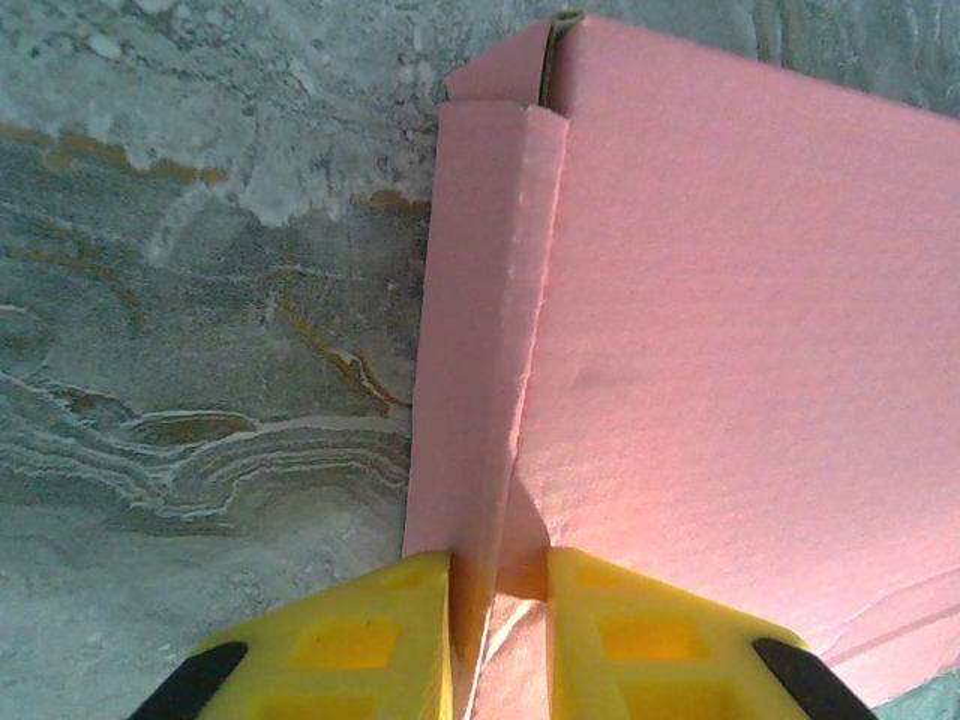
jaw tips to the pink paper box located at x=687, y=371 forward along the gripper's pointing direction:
1.8 cm
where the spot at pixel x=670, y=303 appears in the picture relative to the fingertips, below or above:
Above
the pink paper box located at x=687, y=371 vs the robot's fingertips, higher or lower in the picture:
Higher
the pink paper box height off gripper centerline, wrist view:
Up 2.8 cm
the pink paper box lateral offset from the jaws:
Right 3.1 cm
